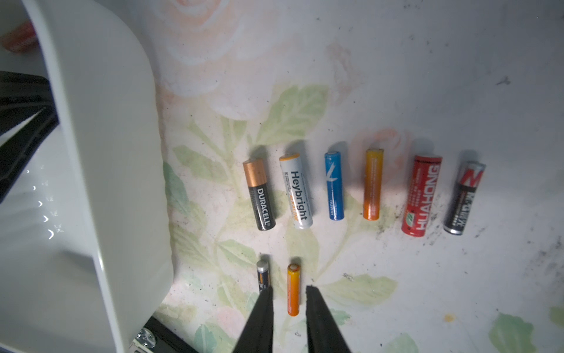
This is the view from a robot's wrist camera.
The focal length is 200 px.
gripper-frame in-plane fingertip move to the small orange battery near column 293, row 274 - 0.7 cm to the right / 4.3 cm down
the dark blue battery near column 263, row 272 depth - 16.0 cm
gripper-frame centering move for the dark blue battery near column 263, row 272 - 1.7 cm to the left / 4.6 cm down
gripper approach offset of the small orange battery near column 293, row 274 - 4.7 cm
